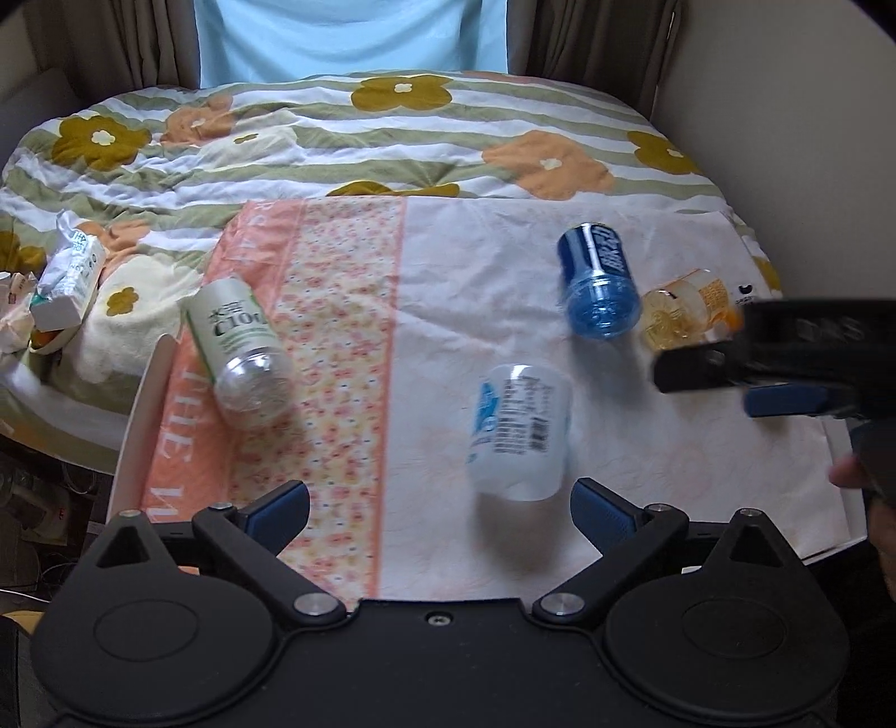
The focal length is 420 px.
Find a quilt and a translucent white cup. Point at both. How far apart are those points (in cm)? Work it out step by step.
Quilt: at (348, 134), depth: about 79.3 cm
Translucent white cup: at (520, 431), depth: about 23.6 cm
Gap across the image: about 64.5 cm
Depth gap = 79.3 - 23.6 = 55.7 cm
Straight-line distance = sqrt(gap across the image^2 + depth gap^2) = sqrt(64.5^2 + 55.7^2) = 85.2 cm
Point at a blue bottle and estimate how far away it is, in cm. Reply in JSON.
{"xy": [599, 279], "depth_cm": 29.7}
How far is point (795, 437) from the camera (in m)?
0.30
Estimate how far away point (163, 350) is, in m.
0.28
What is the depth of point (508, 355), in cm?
32.9
